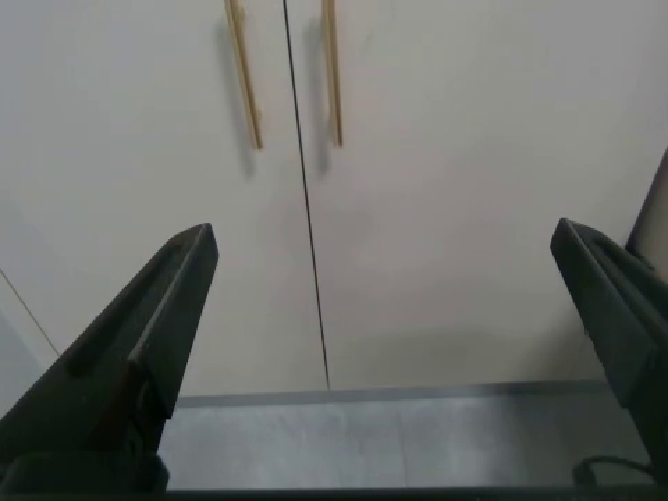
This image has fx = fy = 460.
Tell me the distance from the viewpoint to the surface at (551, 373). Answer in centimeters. In this image, the depth of the surface at (551, 373) is roughly 76.0 cm.
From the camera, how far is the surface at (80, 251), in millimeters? The z-distance from the camera to the surface at (80, 251) is 568 mm.
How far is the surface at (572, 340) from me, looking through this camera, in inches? Looking through the camera, the surface at (572, 340) is about 27.7 in away.
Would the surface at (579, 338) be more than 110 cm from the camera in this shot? no
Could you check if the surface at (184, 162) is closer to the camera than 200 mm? no
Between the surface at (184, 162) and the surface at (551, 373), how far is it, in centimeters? The distance from the surface at (551, 373) to the surface at (184, 162) is 67.1 cm.
